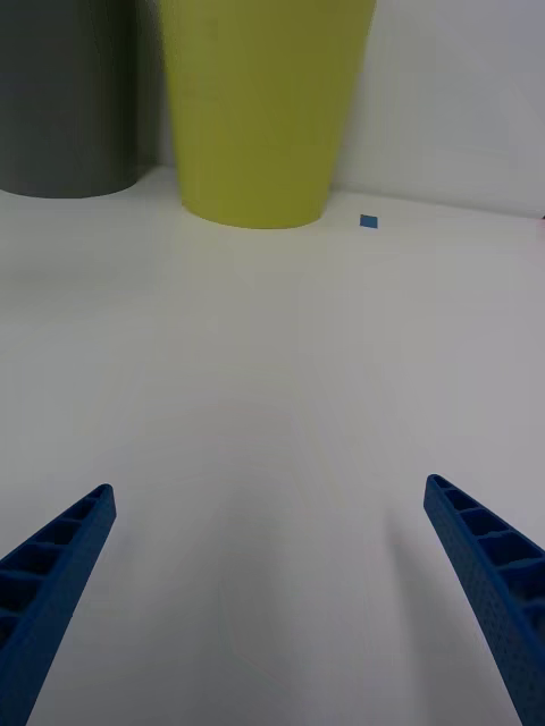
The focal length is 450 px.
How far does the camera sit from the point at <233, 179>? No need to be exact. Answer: 42 cm.
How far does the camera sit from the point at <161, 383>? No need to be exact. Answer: 25 cm.
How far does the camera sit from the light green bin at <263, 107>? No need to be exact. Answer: 37 cm.
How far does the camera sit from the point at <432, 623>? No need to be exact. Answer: 15 cm.
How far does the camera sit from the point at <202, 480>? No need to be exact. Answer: 20 cm.
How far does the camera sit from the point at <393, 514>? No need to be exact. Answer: 19 cm.
